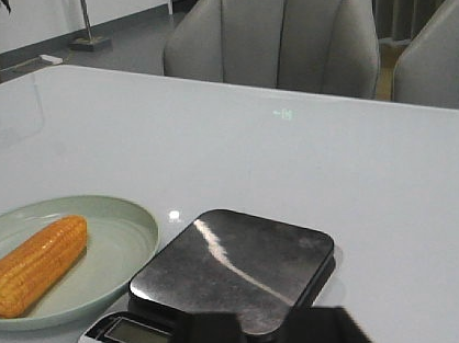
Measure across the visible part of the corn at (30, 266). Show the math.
Real size: about 4.5 cm
Edge pixels: (14, 249), (50, 288)
Size in pixels = sqrt((50 - 14)^2 + (288 - 249)^2) = 53 px
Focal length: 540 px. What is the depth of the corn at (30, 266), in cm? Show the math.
Depth = focal length * real size / size in pixels = 540 * 4.5 / 53 = 45.8 cm
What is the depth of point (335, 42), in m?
1.139
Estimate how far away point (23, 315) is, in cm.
45.6
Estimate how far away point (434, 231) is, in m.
0.550
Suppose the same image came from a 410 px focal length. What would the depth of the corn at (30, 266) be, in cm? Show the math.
Depth = focal length * real size / size in pixels = 410 * 4.5 / 53 = 34.8 cm
